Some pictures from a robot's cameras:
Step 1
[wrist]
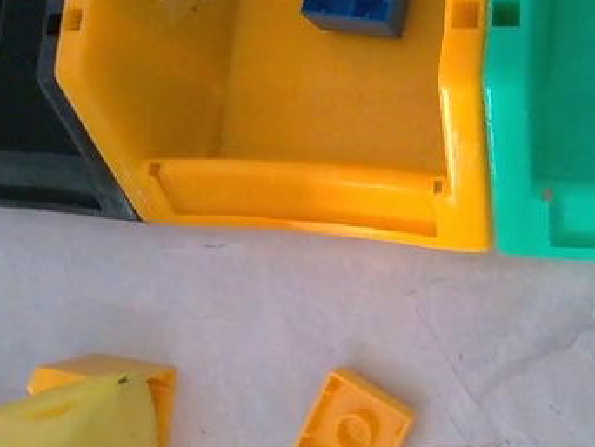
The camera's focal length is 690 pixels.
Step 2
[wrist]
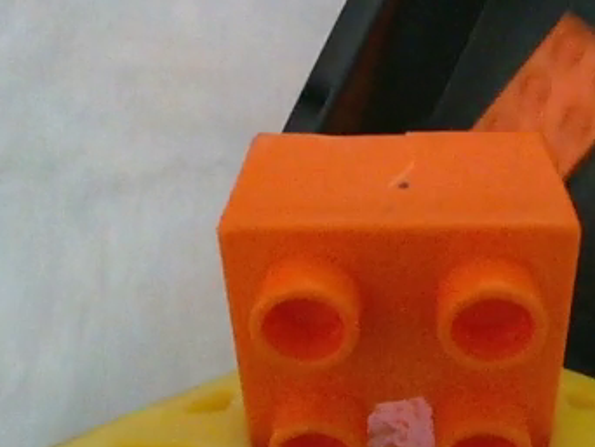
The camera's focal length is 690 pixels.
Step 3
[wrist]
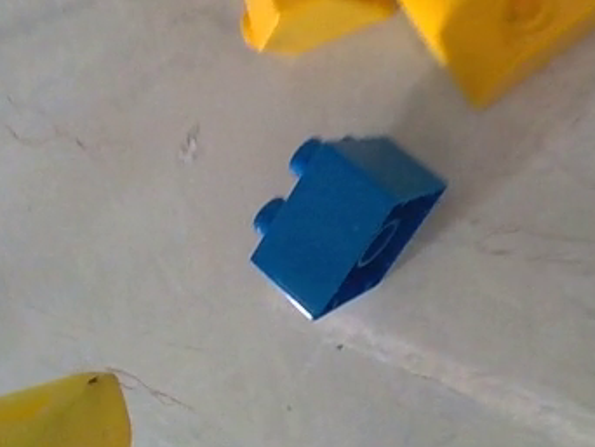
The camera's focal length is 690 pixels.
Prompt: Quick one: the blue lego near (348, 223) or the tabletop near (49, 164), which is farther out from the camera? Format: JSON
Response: {"value": "tabletop"}

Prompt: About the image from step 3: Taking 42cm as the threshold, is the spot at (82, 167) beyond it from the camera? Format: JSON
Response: {"value": false}

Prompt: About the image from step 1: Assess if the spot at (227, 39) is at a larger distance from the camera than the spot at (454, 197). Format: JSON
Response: {"value": true}

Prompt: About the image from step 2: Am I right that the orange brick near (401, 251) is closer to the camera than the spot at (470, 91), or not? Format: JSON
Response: {"value": true}

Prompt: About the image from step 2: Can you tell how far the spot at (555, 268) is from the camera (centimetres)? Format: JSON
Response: {"value_cm": 5.9}

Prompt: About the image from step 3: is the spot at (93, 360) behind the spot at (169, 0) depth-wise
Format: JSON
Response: {"value": true}

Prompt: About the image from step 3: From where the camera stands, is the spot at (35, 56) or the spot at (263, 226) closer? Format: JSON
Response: {"value": "spot at (263, 226)"}

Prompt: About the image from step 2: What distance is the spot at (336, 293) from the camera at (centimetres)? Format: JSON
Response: {"value_cm": 6.0}

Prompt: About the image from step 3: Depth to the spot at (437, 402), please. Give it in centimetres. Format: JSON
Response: {"value_cm": 16.3}

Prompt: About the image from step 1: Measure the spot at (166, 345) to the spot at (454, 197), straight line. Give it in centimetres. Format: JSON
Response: {"value_cm": 14.3}

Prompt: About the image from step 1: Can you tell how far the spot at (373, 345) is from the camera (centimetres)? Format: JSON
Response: {"value_cm": 24.5}

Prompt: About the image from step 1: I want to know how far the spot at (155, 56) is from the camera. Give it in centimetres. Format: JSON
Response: {"value_cm": 22.5}

